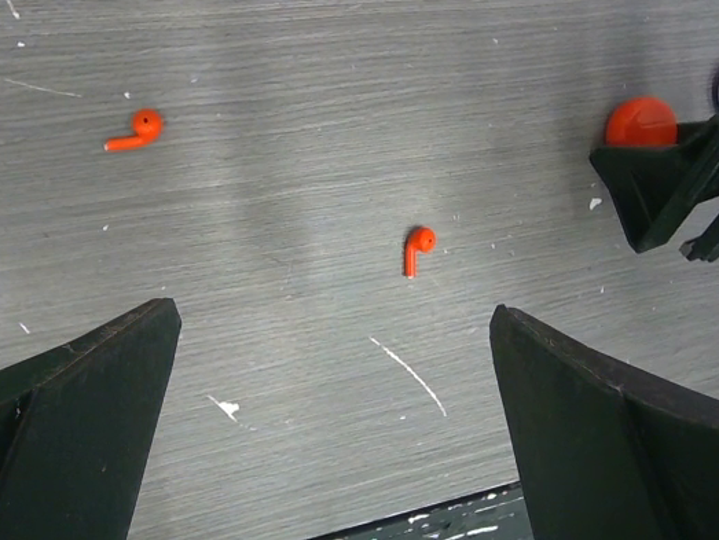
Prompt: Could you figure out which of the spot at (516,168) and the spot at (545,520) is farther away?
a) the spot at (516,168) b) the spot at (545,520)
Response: a

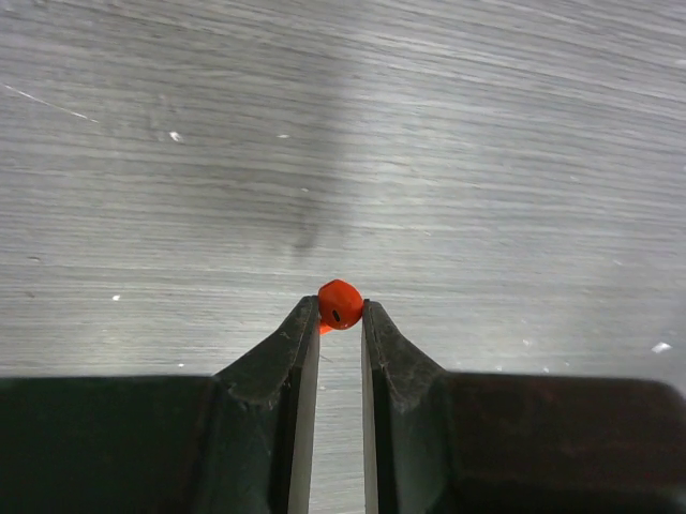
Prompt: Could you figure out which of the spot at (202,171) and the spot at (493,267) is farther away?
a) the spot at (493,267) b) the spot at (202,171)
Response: a

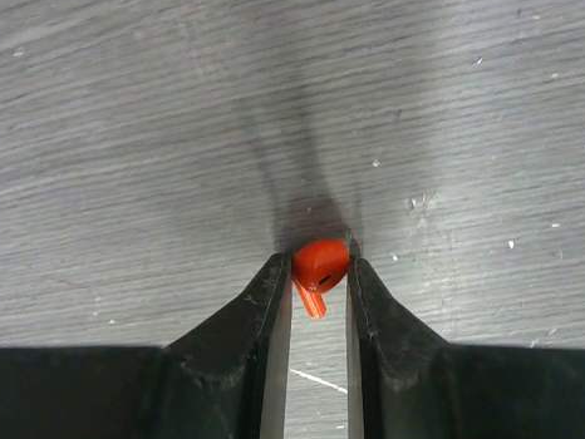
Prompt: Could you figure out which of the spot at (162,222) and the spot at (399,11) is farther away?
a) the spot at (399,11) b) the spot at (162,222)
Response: b

